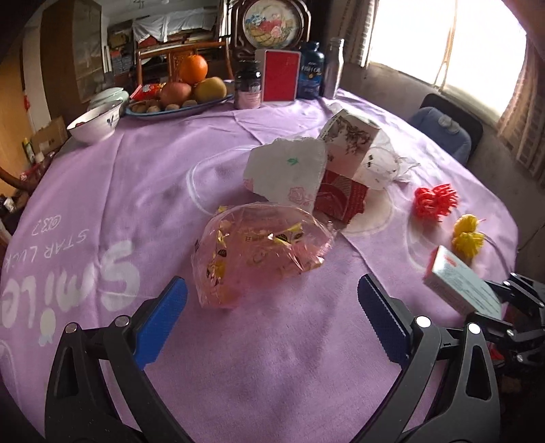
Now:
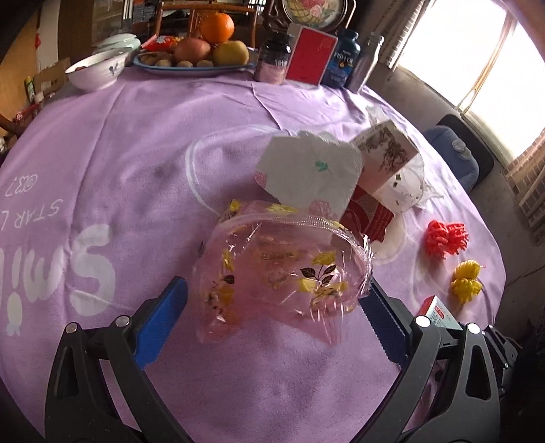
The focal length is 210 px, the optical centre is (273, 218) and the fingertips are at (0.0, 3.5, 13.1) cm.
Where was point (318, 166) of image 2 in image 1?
[290, 161]
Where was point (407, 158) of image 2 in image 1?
[369, 137]
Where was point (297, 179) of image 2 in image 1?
[275, 176]
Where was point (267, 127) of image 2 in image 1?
[251, 145]
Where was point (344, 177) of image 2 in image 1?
[312, 164]
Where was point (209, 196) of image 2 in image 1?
[209, 205]
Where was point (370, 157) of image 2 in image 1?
[334, 145]
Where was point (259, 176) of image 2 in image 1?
[246, 182]
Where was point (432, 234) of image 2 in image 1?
[418, 200]
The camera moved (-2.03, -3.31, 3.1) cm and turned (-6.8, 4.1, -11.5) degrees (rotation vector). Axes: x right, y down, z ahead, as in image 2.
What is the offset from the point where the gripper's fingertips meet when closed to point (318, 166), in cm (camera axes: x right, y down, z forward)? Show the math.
Match in image 1: (290, 161)
Lens distortion: small
Corrected for the turn = (290, 161) rotated by (6.8, -4.1, 11.5) degrees = (289, 137)
Parallax in x = 289 − 318 = -29 px
Pixels from centre = 289 − 273 = 16 px
Depth = (focal length × move right − pixels from centre × move ahead) ÷ parallax = (210 × (-2.03) − 16 × 3.1) ÷ (-29) = (-426.3 − 49.6) ÷ (-29) = -475.9 ÷ (-29) = 16.4 cm
Right of the camera ≈ 3.7 cm
Down from the camera ≈ -4.2 cm
Offset = (right, down, depth) − fingertips = (3.7, -4.2, 16.4) − (0.0, 3.5, 13.1) = (3.7, -7.7, 3.3) cm
Between the fingers? no
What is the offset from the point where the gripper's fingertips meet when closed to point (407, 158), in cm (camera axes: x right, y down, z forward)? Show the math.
Match in image 1: (369, 137)
Lens distortion: too large to triangulate
Estimated depth ≈ 16.4 cm
Right of the camera ≈ 12.7 cm
Down from the camera ≈ -5.7 cm
Offset = (right, down, depth) − fingertips = (12.7, -5.7, 16.4) − (0.0, 3.5, 13.1) = (12.7, -9.2, 3.3) cm
Between the fingers? no
